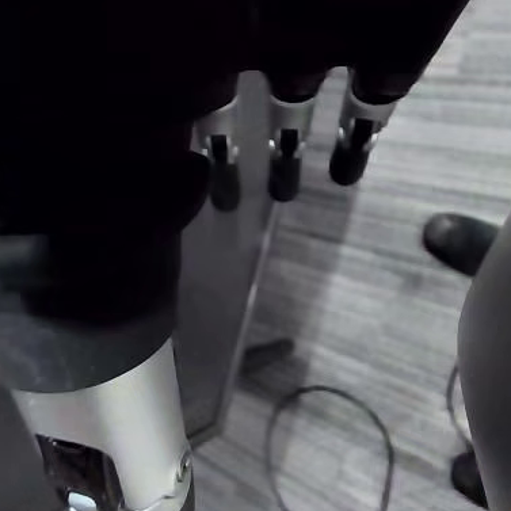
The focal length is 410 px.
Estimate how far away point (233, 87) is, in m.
0.072
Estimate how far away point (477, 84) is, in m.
0.545
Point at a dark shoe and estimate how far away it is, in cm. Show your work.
Position in the image: (460, 240)
Edges: (444, 263), (467, 217)
Span in pixels = sqrt((467 - 444)**2 + (263 - 217)**2) = 51 px
Real span ~ 6.8 cm
Depth = focal length * real span / span in pixels = 410 * 6.8 / 51 = 54.7 cm
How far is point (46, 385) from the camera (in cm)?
8.5
